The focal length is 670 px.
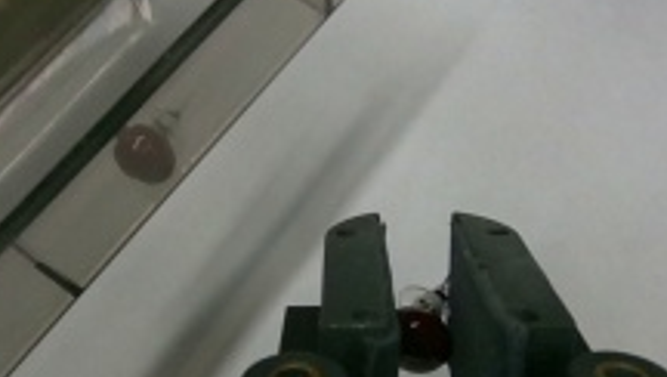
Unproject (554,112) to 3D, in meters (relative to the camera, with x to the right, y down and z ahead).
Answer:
(0.056, -0.019, 0.169)

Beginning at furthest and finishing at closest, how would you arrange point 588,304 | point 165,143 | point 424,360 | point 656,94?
1. point 656,94
2. point 588,304
3. point 165,143
4. point 424,360

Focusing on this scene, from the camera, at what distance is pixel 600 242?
152 mm

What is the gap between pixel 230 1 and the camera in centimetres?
10.6

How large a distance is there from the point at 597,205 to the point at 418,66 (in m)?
0.059

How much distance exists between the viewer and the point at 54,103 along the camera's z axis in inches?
7.07

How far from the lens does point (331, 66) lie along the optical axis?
18.1 centimetres

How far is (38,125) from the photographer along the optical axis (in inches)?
6.99

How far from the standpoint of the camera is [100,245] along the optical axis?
4.51 inches

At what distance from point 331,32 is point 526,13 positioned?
54mm

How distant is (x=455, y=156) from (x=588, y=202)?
3.3 centimetres

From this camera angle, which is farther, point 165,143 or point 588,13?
point 588,13

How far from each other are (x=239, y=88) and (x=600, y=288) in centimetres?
9.0

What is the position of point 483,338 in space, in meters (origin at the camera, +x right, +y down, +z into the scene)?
(0.018, 0.018, 0.079)

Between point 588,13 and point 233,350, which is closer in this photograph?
point 233,350

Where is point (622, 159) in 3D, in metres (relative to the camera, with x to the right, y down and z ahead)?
(0.071, -0.007, 0.161)

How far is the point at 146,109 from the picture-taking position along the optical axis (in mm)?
102

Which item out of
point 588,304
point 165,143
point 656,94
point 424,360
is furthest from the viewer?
point 656,94

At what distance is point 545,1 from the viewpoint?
0.608 feet

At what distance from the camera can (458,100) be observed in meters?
0.173

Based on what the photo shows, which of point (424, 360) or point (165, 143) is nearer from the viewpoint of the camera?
point (424, 360)
